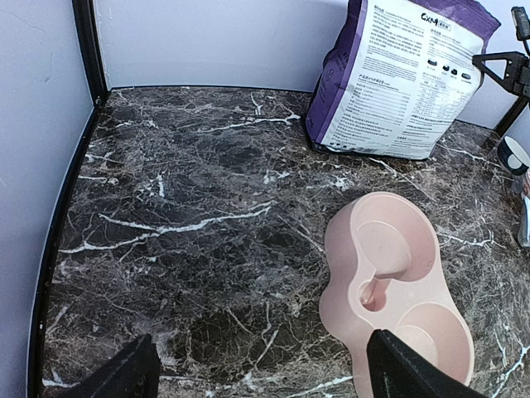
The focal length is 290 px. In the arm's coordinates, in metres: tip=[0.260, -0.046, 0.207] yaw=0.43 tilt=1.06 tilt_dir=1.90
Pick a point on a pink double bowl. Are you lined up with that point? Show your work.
Pink double bowl: pixel (387, 285)
Where the gripper would land if it went straight down: (228, 371)
Offset right in the picture ~ 0.165 m
Offset up in the picture ~ 0.079 m
Picture right, in the arm's axes = (cos(yaw), sin(yaw)) = (cos(0.43), sin(0.43)) = (0.909, 0.417)
Picture up, in the arm's axes = (-sin(yaw), cos(yaw)) = (-0.417, 0.909)
Move = offset right * picture right + offset up * picture up = 0.165 * (0.909, 0.417) + 0.079 * (-0.417, 0.909) = (0.117, 0.141) m
Goal = tip + move = (0.260, -0.046) + (0.117, 0.141) = (0.377, 0.095) m
Length of the move = sqrt(0.117**2 + 0.141**2) = 0.183 m
Lined up (within 0.02 m)? 0.183 >= 0.02, so no
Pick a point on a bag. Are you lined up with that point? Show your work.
Bag: pixel (400, 78)
Where the gripper would land if it went straight down: (228, 371)
Offset right in the picture ~ 0.201 m
Offset up in the picture ~ 0.319 m
Picture right, in the arm's axes = (cos(yaw), sin(yaw)) = (cos(0.43), sin(0.43)) = (0.909, 0.417)
Picture up, in the arm's axes = (-sin(yaw), cos(yaw)) = (-0.417, 0.909)
Move = offset right * picture right + offset up * picture up = 0.201 * (0.909, 0.417) + 0.319 * (-0.417, 0.909) = (0.050, 0.374) m
Goal = tip + move = (0.260, -0.046) + (0.050, 0.374) = (0.310, 0.328) m
Length of the move = sqrt(0.050**2 + 0.374**2) = 0.377 m
Lined up (within 0.02 m)? 0.377 >= 0.02, so no
